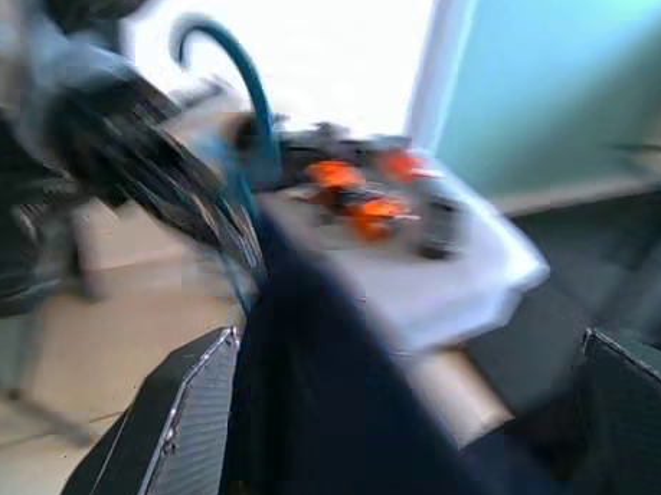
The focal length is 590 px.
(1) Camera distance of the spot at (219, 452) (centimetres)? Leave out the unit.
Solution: 9.2
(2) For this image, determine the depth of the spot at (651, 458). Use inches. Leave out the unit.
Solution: 3.1
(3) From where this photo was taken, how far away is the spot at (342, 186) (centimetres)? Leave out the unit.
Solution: 104.2
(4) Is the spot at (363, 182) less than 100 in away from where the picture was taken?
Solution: yes
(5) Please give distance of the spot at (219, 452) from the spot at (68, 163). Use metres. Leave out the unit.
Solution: 0.201
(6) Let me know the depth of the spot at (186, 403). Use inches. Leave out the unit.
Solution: 3.1
